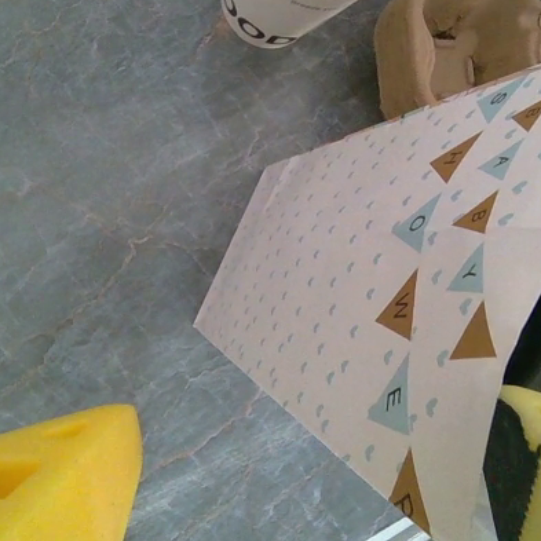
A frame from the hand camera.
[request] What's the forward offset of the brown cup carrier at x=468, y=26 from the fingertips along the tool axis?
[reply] approximately 31.2 cm
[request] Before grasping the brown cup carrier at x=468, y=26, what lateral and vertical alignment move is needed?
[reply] 10.6 cm to the right / 2.8 cm up
